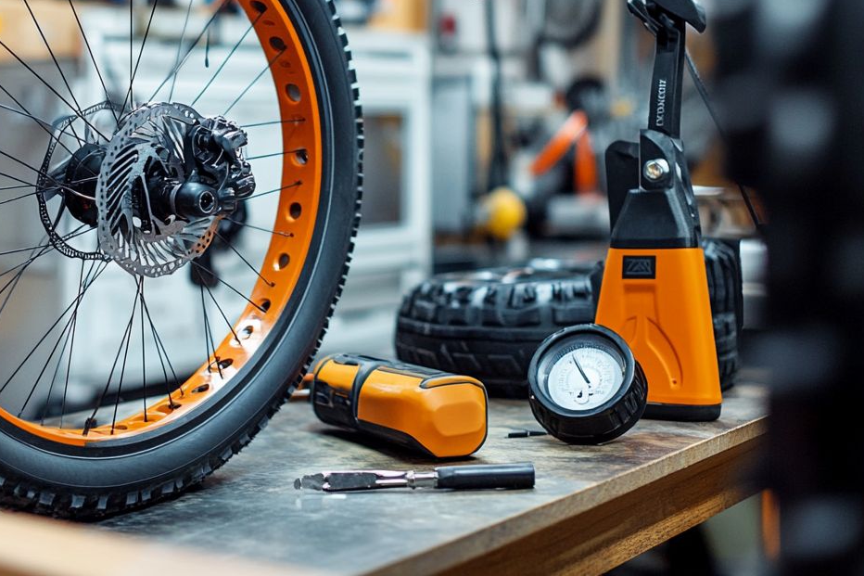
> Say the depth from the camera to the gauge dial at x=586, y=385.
Estimated at 1.49 meters.
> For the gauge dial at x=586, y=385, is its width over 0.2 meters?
No
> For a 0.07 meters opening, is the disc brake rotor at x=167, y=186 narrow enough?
No
